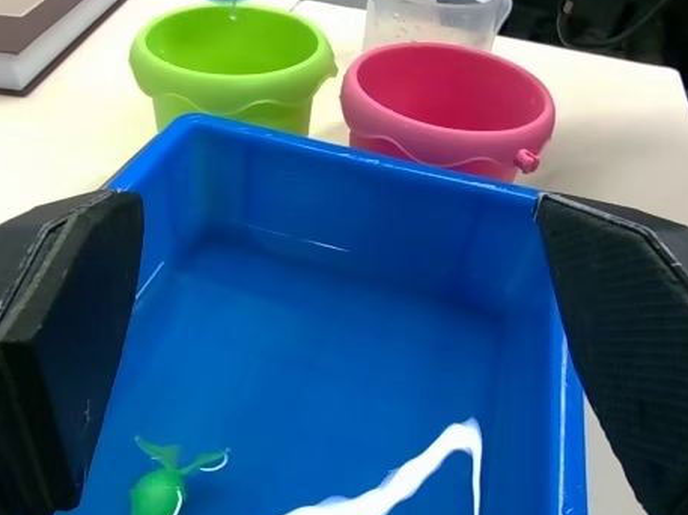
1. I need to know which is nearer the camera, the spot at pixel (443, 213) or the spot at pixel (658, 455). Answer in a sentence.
Between the spot at pixel (658, 455) and the spot at pixel (443, 213), the nearer to the camera turns out to be the spot at pixel (658, 455).
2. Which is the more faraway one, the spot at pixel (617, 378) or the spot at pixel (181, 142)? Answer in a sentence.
Of the spot at pixel (617, 378) and the spot at pixel (181, 142), the camera is farther from the spot at pixel (181, 142).
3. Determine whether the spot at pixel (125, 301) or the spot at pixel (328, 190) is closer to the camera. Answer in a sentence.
Of the spot at pixel (125, 301) and the spot at pixel (328, 190), the one in front from the camera's view is the spot at pixel (125, 301).
